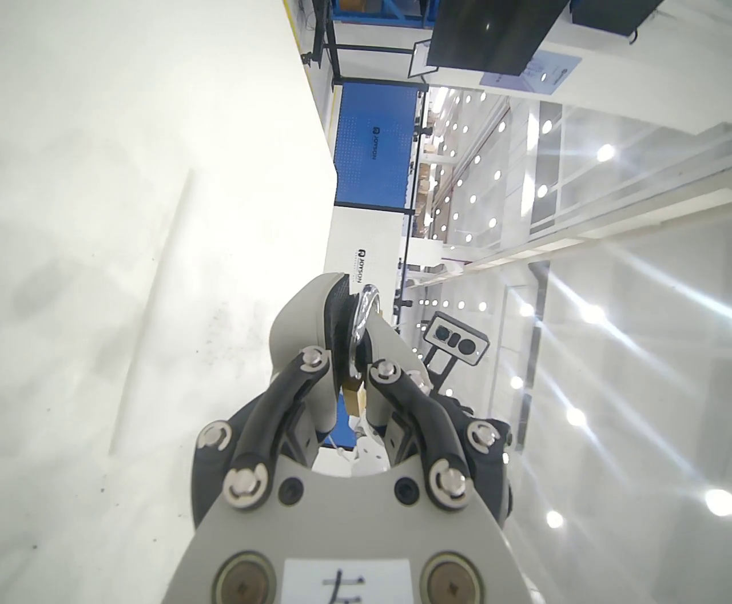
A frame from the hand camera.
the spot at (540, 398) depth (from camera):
18.8 feet
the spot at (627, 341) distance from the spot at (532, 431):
8.8 feet
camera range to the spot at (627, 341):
14.6 feet
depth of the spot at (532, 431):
19.0 feet
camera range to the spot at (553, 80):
8.7 feet
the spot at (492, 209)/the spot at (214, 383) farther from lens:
the spot at (492, 209)
